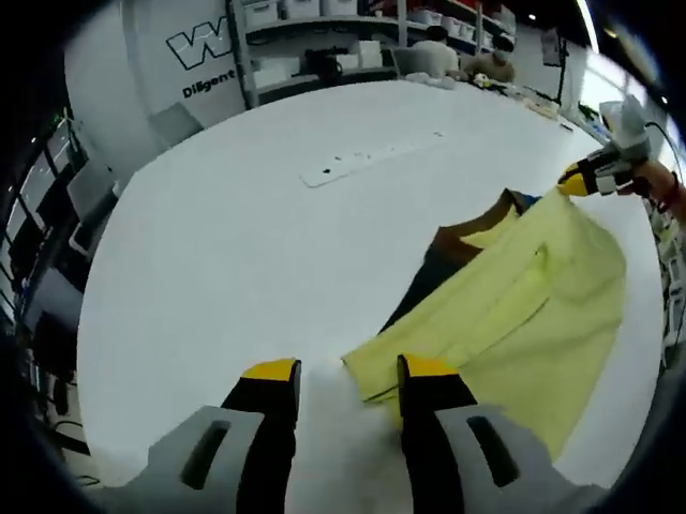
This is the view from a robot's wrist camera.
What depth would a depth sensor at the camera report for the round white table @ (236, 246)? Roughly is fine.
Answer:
I'd say 8 in.
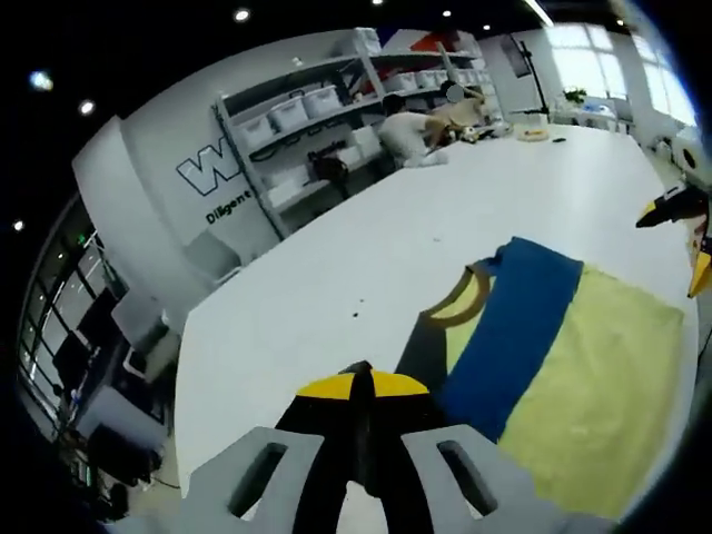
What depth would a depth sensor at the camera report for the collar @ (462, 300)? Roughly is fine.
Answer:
I'd say 13 in.
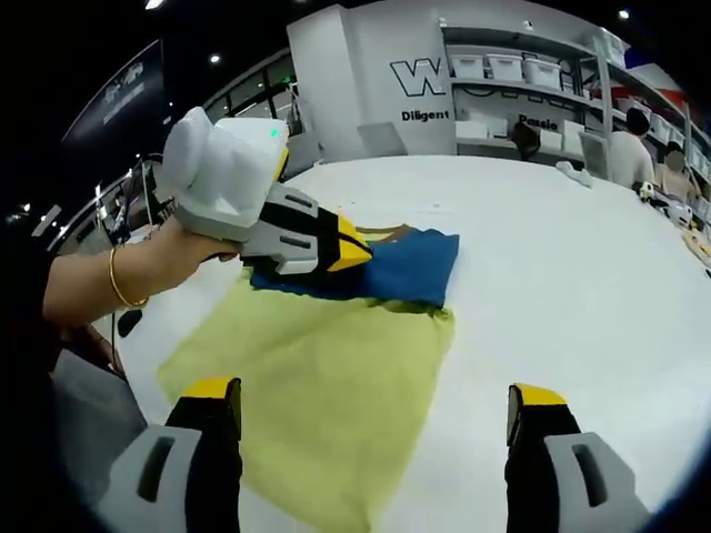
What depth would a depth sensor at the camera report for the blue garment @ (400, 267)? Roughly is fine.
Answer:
I'd say 12 in.
